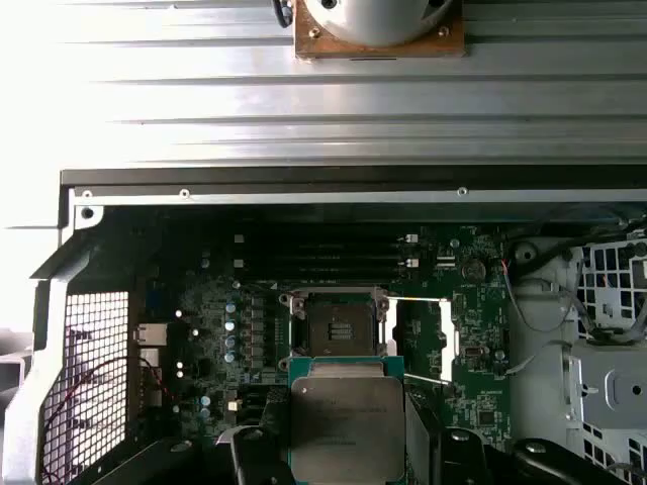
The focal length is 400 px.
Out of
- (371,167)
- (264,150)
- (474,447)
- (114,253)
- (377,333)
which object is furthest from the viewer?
(264,150)

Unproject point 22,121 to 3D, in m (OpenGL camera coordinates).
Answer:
(-0.285, 0.119, -0.374)

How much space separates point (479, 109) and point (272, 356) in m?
0.29

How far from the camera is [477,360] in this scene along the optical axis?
0.33m

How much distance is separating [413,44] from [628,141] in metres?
0.21

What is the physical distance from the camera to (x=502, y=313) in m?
0.34

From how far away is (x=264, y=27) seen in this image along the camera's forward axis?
37.7cm

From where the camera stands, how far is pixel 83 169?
0.659 ft

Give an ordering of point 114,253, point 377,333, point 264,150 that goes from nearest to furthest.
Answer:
1. point 114,253
2. point 377,333
3. point 264,150

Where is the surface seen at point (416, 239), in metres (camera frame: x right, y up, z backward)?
(0.075, 0.006, -0.326)

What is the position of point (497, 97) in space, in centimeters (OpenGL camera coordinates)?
(16.1, 13.9, -36.8)

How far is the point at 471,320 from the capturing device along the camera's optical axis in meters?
0.34

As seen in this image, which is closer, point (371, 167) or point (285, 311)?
point (371, 167)

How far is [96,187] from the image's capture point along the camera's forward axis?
20.1 cm

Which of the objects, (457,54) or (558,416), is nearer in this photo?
(558,416)

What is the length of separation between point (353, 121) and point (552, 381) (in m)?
0.29

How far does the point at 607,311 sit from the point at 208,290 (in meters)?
0.32

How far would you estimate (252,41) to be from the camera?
0.38m

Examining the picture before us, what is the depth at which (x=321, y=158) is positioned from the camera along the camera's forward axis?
364 mm

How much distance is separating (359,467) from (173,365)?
232 millimetres

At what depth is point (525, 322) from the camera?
0.35 metres

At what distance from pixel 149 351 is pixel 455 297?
0.25 metres
